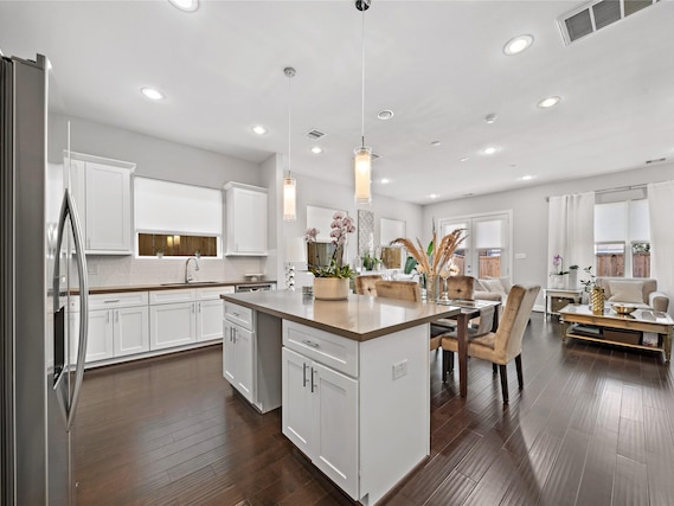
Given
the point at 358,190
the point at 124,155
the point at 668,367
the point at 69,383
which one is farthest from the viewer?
the point at 124,155

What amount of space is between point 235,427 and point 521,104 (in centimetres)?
405

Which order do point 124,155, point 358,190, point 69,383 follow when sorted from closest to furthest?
point 69,383 < point 358,190 < point 124,155

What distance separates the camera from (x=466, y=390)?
2.43 m

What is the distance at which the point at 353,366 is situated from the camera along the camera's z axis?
126cm

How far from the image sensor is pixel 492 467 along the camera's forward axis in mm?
1597

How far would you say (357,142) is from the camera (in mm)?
3972

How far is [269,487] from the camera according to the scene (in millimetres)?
1475

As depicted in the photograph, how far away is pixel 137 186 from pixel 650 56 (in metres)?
5.53

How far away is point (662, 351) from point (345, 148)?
4.76m

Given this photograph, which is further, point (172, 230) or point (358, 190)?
point (172, 230)

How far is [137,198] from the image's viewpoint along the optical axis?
3.81 metres

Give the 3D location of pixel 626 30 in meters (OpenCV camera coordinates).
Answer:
(2.09, -1.61, 1.99)

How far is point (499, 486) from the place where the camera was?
1.47 m

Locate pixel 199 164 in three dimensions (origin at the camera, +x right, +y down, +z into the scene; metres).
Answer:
(-2.12, -1.37, 4.31)

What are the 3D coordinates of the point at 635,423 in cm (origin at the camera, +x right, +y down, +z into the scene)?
(215, 122, 197)

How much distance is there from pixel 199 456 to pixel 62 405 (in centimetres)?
104

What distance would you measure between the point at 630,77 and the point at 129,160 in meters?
5.58

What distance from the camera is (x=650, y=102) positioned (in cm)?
290

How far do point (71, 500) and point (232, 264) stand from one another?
11.9ft

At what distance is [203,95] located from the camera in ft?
9.38

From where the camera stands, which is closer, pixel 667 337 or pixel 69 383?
pixel 69 383

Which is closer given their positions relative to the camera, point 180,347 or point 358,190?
point 358,190
